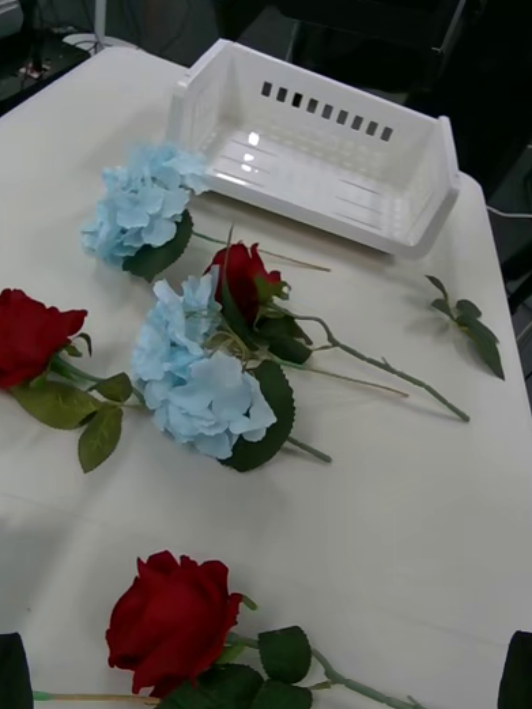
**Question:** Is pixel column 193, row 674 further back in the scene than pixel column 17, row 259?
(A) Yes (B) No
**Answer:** B

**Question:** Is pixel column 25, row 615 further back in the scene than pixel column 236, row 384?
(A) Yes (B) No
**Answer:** B

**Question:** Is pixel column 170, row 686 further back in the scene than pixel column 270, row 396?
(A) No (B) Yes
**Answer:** A

